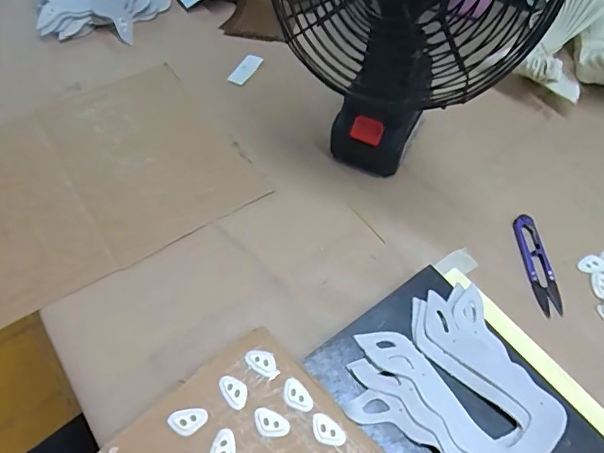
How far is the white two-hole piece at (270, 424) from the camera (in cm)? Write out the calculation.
Edge pixels: (255, 422), (289, 422)
Real span ≈ 2.3 cm
Apparent span = 289 - 255 = 34 px
Focal length ≈ 460 px
Depth = focal length * real span / apparent span = 460 * 2.3 / 34 = 31.1 cm
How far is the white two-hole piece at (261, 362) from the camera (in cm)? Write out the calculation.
Edge pixels: (247, 352), (279, 372)
Real span ≈ 2.8 cm
Apparent span = sqrt((279 - 247)^2 + (372 - 352)^2) = 38 px
Depth = focal length * real span / apparent span = 460 * 2.8 / 38 = 33.9 cm
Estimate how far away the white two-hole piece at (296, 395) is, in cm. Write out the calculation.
Edge pixels: (286, 380), (310, 410)
Real span ≈ 2.8 cm
Apparent span = sqrt((310 - 286)^2 + (410 - 380)^2) = 38 px
Depth = focal length * real span / apparent span = 460 * 2.8 / 38 = 33.9 cm
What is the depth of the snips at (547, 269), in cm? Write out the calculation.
Edge pixels: (526, 214), (560, 315)
Real span ≈ 9.9 cm
Apparent span = sqrt((560 - 526)^2 + (315 - 214)^2) = 107 px
Depth = focal length * real span / apparent span = 460 * 9.9 / 107 = 42.6 cm
